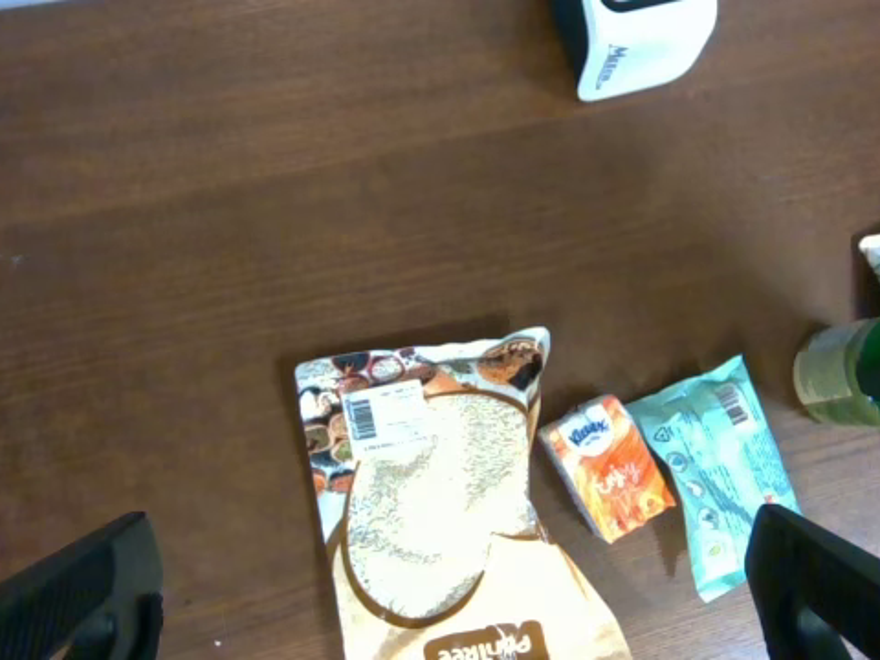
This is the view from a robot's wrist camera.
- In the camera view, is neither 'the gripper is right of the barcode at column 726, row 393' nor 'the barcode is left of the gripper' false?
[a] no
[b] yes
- a
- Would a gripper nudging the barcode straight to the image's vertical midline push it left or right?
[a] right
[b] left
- b
